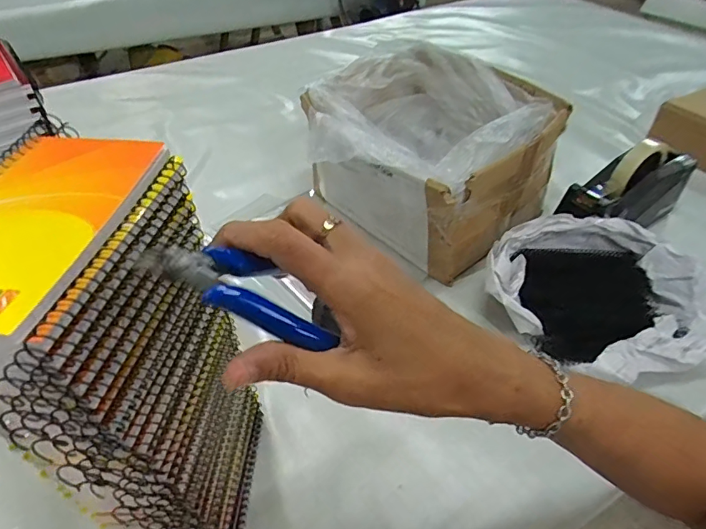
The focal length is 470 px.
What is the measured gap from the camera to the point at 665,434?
279 mm

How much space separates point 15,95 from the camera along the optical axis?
0.41 metres

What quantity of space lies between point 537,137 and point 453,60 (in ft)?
0.72

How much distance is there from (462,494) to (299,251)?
32.7 centimetres

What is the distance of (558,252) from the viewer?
22.94 inches

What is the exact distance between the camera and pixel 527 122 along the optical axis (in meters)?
0.57

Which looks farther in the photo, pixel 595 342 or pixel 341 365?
pixel 595 342

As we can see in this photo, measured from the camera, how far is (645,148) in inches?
25.51

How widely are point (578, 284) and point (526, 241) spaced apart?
78mm

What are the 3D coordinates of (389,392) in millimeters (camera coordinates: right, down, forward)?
(17, 59, 219)

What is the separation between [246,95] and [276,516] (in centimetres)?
95.3

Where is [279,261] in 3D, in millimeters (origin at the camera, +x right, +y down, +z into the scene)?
(-33, -1, 214)

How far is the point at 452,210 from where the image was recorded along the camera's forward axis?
516 millimetres

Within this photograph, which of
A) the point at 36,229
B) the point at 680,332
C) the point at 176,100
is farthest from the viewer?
the point at 176,100

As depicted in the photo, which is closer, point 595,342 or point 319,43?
point 595,342

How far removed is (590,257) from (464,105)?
11.30 inches

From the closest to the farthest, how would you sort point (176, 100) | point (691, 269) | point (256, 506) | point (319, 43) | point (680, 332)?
point (256, 506)
point (680, 332)
point (691, 269)
point (176, 100)
point (319, 43)

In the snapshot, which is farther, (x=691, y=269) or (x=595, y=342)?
(x=691, y=269)

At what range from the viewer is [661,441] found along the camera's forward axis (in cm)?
27.5

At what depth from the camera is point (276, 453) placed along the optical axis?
45.1cm

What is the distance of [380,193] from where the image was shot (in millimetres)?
588

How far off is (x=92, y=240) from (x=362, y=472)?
13.10 inches

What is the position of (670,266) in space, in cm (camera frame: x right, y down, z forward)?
(38.9, 0.2, 57.8)
